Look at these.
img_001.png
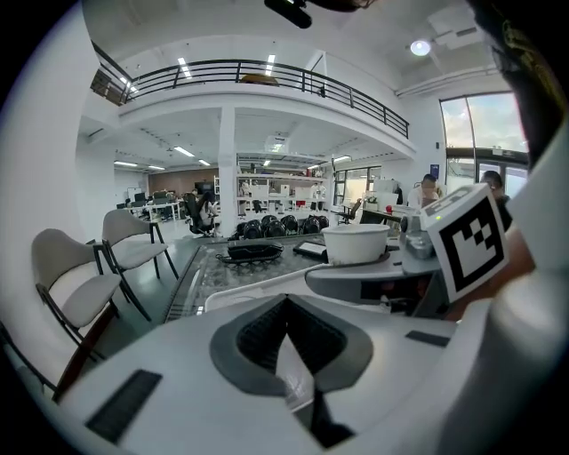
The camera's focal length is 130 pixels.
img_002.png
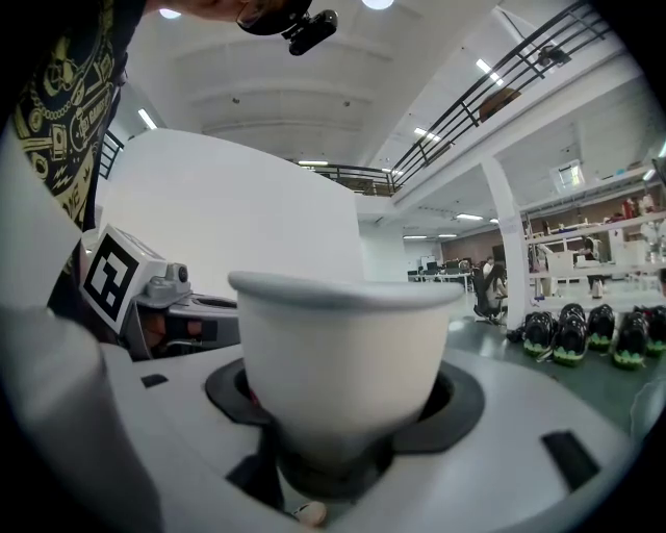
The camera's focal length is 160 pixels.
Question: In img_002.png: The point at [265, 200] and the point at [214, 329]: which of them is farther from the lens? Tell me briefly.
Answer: It would be the point at [265, 200].

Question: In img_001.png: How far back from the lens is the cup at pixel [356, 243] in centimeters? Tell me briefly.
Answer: About 12 centimeters.

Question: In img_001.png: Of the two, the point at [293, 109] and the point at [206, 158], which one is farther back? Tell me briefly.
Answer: The point at [206, 158] is further.

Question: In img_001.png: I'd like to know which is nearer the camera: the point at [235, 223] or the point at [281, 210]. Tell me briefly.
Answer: I'd say the point at [235, 223].

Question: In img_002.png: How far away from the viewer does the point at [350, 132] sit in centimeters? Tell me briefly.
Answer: Estimated at 489 centimeters.

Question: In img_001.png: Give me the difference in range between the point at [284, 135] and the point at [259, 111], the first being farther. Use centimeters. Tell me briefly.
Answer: 149 centimeters more distance.

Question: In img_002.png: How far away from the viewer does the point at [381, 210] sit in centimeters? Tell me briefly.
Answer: I'd estimate 363 centimeters.

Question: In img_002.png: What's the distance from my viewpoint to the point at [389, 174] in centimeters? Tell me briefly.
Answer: 396 centimeters from the camera.

